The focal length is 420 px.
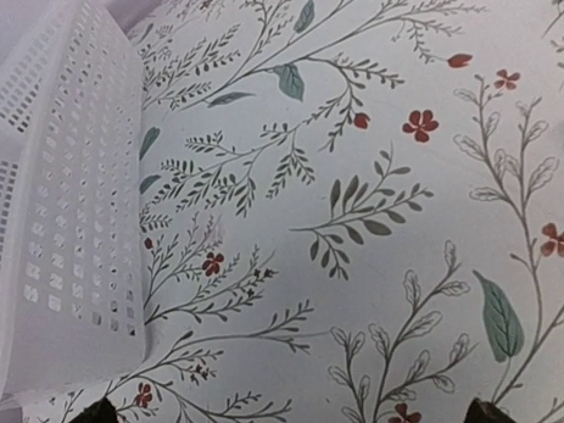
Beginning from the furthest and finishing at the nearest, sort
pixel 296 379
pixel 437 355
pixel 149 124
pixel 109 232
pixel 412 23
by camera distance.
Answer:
pixel 149 124 > pixel 109 232 > pixel 412 23 > pixel 296 379 > pixel 437 355

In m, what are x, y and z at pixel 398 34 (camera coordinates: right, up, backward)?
(0.062, 0.095, -0.203)

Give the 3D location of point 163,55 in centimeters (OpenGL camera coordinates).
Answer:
(-10.6, 14.0, -34.6)

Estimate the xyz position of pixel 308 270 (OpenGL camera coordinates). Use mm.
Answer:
(12, -26, -185)

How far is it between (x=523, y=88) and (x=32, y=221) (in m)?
0.22

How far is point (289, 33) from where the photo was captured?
254 millimetres

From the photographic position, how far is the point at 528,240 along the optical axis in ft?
0.44

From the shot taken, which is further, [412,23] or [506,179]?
[412,23]

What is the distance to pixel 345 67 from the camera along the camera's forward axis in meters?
0.22

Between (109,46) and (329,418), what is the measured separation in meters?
0.29

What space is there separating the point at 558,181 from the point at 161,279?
0.21m

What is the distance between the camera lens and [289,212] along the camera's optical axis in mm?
203

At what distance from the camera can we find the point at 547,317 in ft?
0.40

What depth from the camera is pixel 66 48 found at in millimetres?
216

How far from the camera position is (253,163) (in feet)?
0.75

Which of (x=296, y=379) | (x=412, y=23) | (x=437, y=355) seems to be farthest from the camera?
(x=412, y=23)

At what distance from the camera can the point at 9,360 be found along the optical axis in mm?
121

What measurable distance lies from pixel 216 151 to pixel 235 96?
3.9 centimetres

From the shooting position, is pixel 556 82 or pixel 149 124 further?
pixel 149 124

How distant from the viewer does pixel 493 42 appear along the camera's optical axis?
169 mm

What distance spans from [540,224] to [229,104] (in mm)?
197

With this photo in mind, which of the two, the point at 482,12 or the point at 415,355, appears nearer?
the point at 415,355

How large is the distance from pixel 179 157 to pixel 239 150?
0.179 feet
